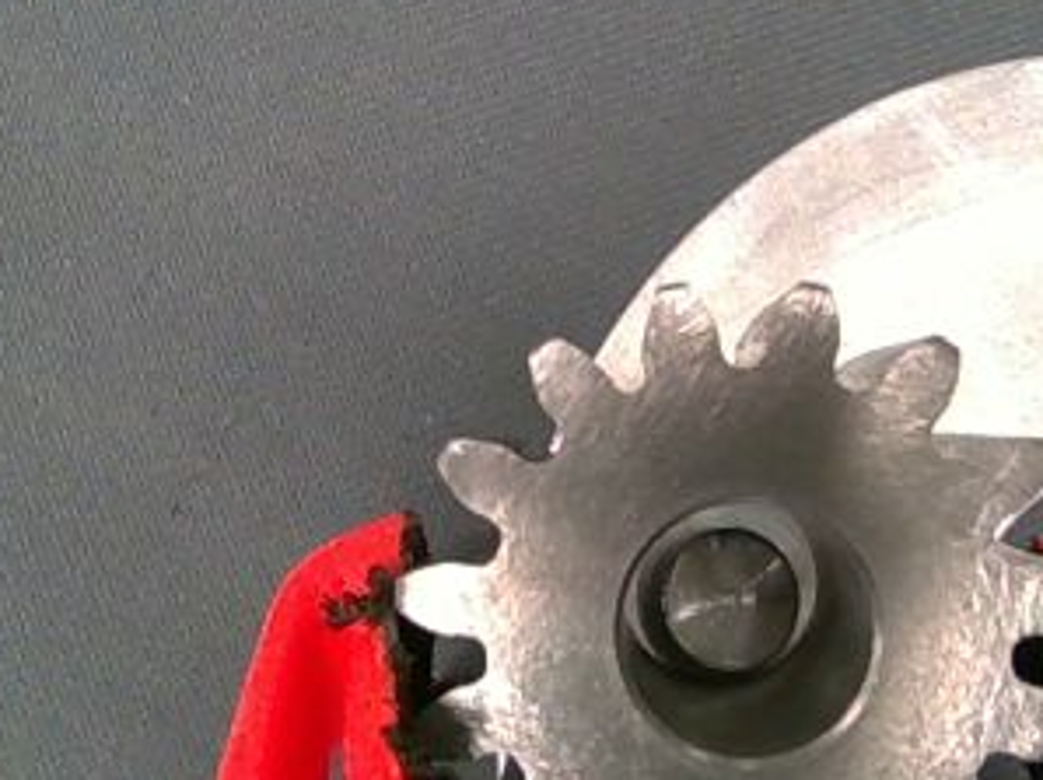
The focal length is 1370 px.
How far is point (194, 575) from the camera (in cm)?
12.5
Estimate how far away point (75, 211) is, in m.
0.13
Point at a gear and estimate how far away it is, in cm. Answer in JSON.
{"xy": [750, 610], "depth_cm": 8.4}
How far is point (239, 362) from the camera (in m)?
0.13
